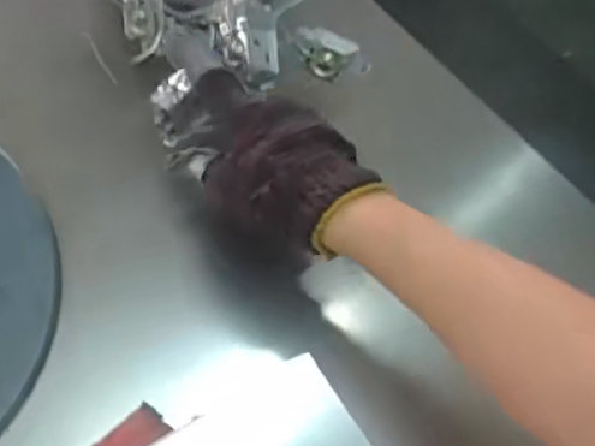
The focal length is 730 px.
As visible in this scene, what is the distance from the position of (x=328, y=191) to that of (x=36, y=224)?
0.23 m

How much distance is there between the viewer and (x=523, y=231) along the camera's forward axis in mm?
686

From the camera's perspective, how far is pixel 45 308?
1.604 ft

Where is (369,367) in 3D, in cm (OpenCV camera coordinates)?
(5.0, 10.8, 54.4)

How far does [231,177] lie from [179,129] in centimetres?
9.9

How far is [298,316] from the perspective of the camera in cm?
55.9

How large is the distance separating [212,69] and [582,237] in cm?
34.7

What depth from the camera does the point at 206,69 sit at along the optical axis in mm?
490

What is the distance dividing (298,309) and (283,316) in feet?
0.05

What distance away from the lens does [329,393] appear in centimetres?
54.9

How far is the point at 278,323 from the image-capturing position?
563 millimetres

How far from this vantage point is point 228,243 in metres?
0.57

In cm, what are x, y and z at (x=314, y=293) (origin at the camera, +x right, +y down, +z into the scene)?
(1.0, 5.4, 55.0)

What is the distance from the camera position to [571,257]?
2.160 ft

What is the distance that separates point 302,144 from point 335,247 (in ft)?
0.23

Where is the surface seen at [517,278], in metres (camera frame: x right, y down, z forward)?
(0.112, 0.031, 0.401)

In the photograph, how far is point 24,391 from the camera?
0.47 m
